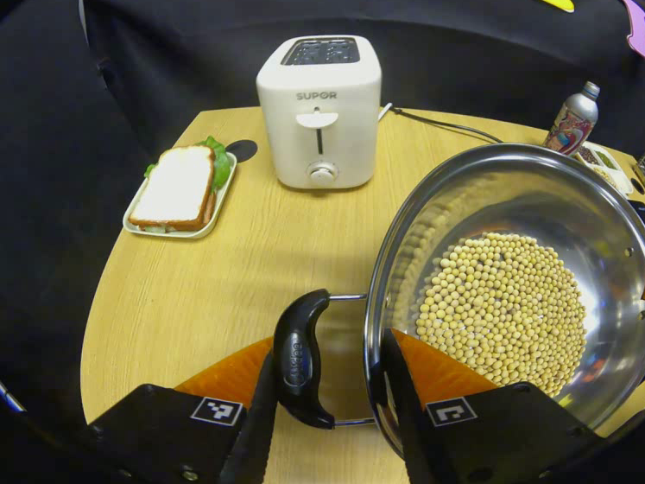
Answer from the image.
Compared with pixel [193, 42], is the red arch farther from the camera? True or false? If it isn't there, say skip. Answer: skip
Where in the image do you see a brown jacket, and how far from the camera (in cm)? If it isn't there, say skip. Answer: skip
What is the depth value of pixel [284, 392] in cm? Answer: 10.3 centimetres
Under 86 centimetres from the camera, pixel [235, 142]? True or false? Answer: true
